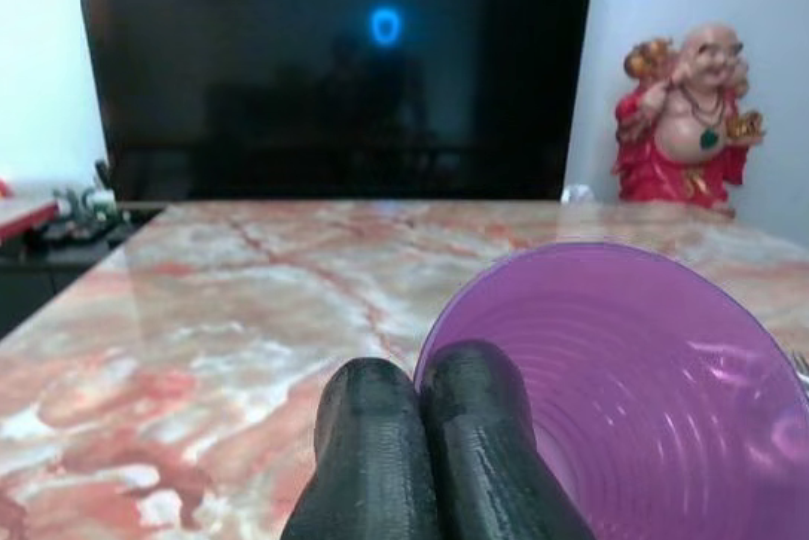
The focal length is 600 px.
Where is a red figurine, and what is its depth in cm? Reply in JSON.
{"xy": [684, 140], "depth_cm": 127.7}
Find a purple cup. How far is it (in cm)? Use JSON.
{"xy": [674, 420], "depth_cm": 13.6}
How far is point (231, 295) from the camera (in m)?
0.587
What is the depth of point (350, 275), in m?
0.645
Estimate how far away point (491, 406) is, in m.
0.084
